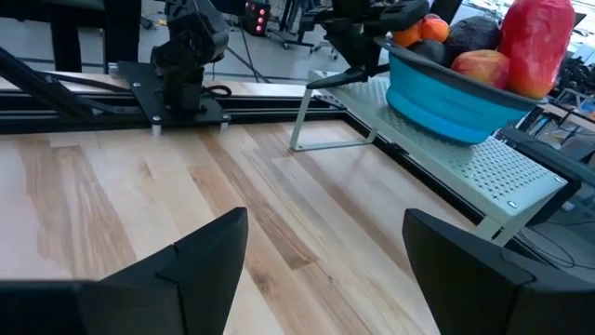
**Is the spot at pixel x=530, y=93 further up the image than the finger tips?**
Yes

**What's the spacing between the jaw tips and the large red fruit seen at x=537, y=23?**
Roughly 351mm

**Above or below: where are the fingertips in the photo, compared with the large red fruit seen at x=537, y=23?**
Below

